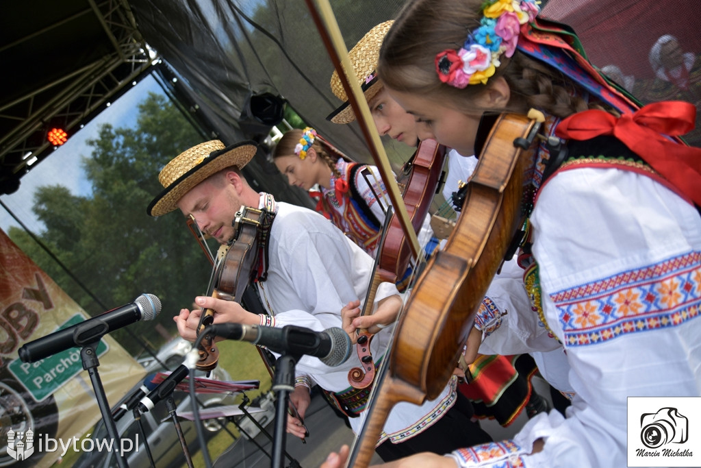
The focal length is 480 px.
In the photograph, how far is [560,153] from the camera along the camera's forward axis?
1.13 metres

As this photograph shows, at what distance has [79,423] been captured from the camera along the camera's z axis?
475cm

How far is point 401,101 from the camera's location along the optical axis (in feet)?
4.30

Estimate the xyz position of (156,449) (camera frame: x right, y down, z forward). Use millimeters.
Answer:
(-1769, 1966, 4383)

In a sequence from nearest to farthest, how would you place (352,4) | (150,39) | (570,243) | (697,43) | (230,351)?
(570,243), (697,43), (352,4), (150,39), (230,351)

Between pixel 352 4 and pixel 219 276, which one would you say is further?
pixel 352 4

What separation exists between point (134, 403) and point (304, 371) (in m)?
0.92

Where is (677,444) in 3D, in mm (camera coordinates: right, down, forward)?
(750, 482, 1103)

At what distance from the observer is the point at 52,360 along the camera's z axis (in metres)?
4.65

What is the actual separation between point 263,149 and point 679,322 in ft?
13.8

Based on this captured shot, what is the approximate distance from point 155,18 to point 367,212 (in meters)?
2.80

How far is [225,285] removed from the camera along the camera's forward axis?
7.39ft

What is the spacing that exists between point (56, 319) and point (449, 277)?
4960 mm

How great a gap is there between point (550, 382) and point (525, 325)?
16.0 inches

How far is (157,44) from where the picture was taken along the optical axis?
4871 mm

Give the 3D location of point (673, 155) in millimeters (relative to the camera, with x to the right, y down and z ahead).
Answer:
(710, -171, 1056)

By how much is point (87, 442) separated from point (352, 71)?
473cm

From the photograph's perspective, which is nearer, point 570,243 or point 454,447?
point 570,243

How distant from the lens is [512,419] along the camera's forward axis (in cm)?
264

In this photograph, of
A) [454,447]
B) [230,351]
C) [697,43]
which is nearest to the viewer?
[454,447]

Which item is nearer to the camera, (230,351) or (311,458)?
(311,458)

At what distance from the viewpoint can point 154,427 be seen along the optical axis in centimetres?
456

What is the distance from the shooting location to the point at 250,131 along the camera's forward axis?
14.5 feet
